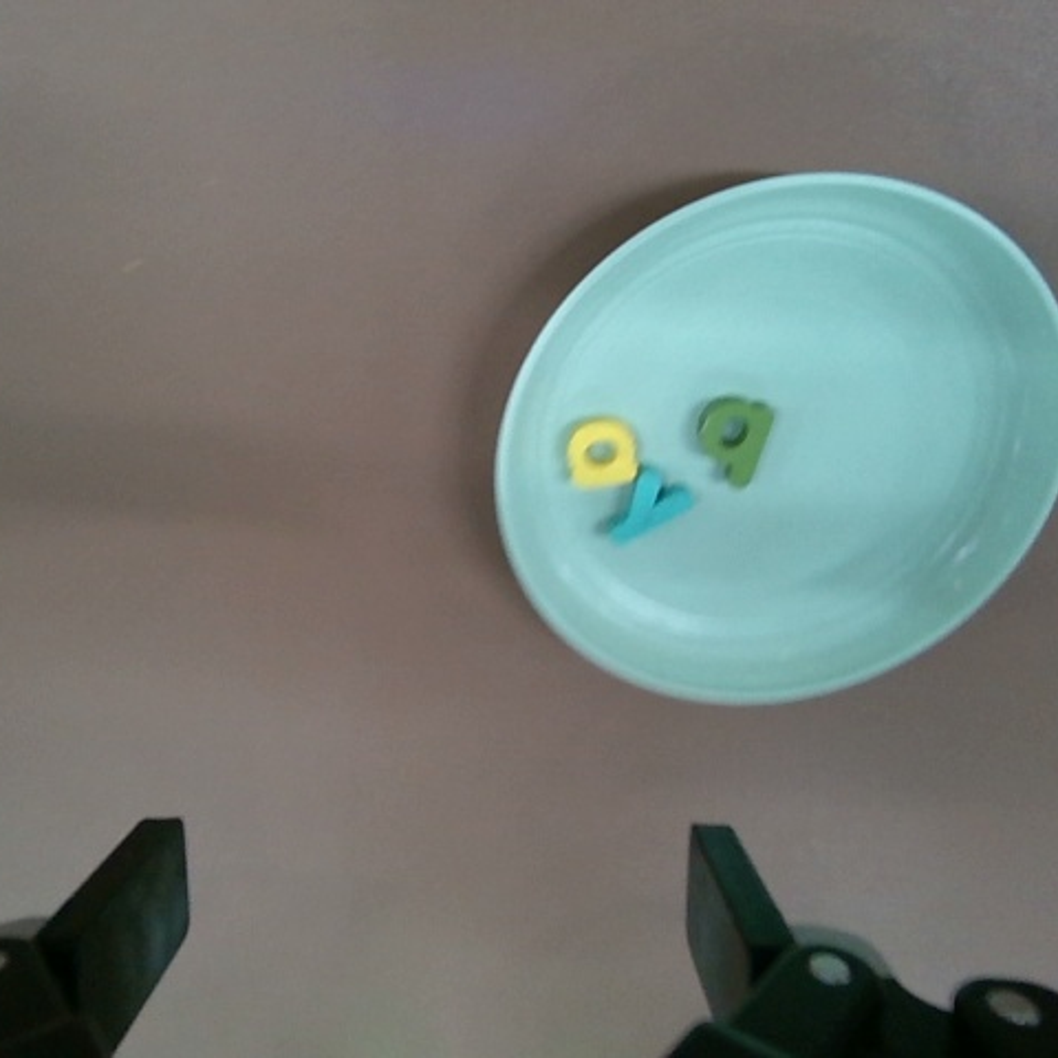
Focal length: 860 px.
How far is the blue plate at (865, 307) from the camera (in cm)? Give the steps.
Real span ≈ 19.7 cm
Opposite edges: (516, 573), (1054, 304)
Span in pixels = sqrt((1054 - 516)^2 + (573 - 304)^2) = 602 px
Distance = focal length * real span / span in pixels = 860 * 19.7 / 602 = 28.1 cm
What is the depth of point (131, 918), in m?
0.127
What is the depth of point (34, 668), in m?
0.369
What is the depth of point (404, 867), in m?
0.429
